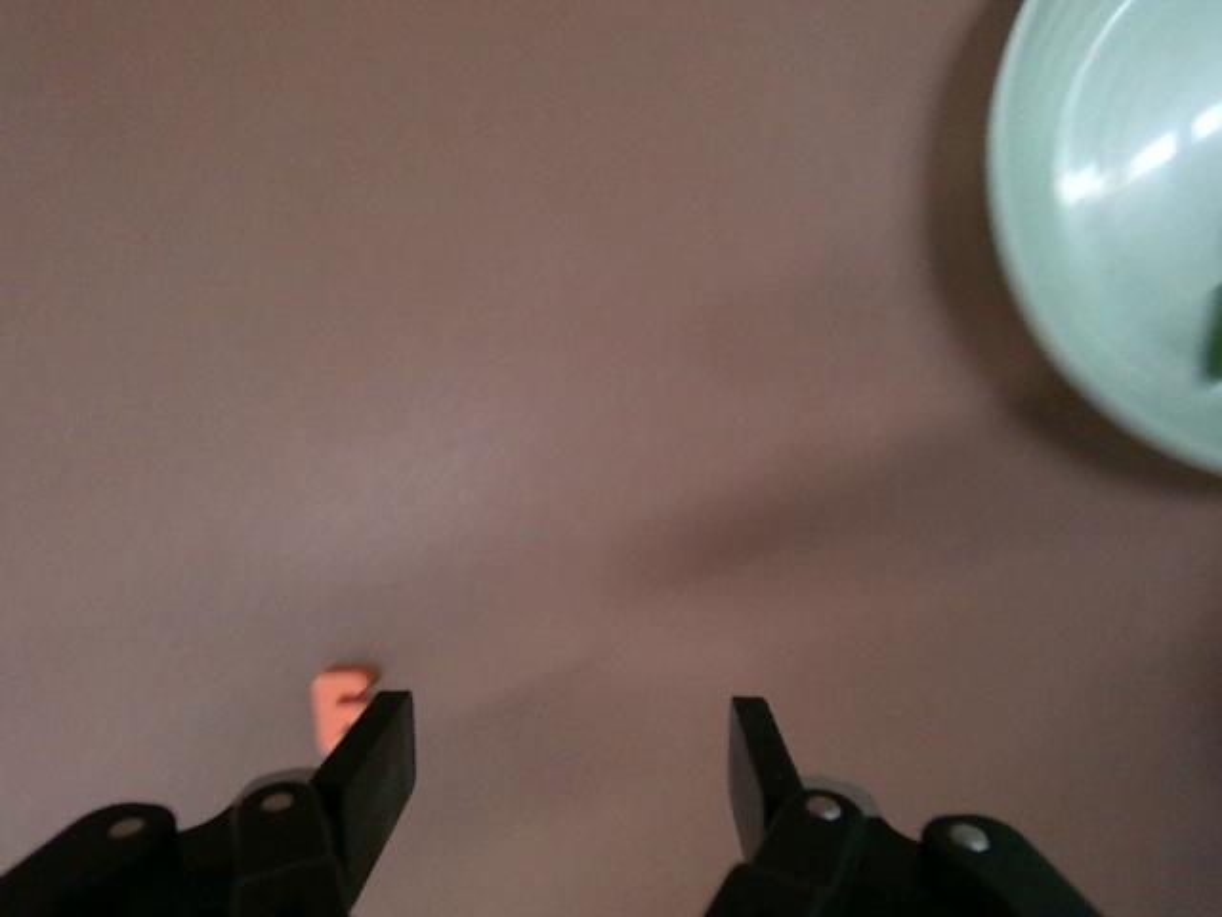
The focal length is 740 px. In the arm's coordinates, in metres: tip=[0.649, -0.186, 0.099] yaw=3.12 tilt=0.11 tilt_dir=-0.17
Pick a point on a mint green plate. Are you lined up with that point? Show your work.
Mint green plate: pixel (1104, 128)
Where the gripper would land: (621, 619)
Gap right in the picture ~ 0.156 m
Gap up in the picture ~ 0.159 m
Picture right, in the arm's axes = (cos(yaw), sin(yaw)) = (cos(3.12), sin(3.12)) = (-1.000, 0.022)
Picture up, in the arm's axes = (-sin(yaw), cos(yaw)) = (-0.022, -1.000)
Move = gap right * picture right + gap up * picture up = 0.156 * (-1.000, 0.022) + 0.159 * (-0.022, -1.000) = (-0.159, -0.156) m
Target = tip + move = (0.649, -0.186) + (-0.159, -0.156) = (0.490, -0.342) m
Length of the move = sqrt((-0.159)**2 + (-0.156)**2) = 0.223 m
Lined up (within 0.02 m)? 0.223 >= 0.02, so no
